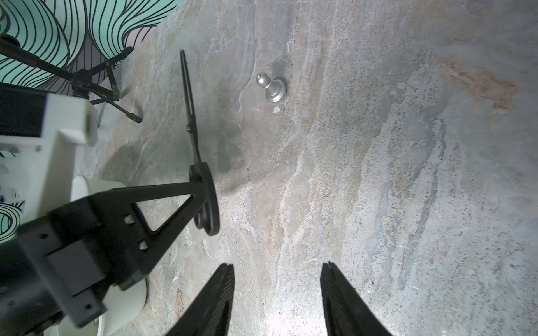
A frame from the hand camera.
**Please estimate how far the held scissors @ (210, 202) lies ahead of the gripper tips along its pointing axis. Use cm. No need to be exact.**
9cm

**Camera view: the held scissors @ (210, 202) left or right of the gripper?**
Left

